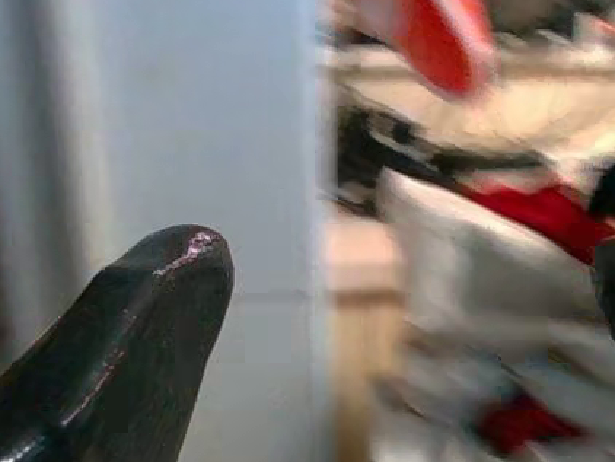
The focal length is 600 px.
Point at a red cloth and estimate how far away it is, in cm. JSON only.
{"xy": [522, 421], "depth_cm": 33.4}
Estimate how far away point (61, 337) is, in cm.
6.6
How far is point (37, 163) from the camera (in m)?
0.307
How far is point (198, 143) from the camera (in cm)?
33.5
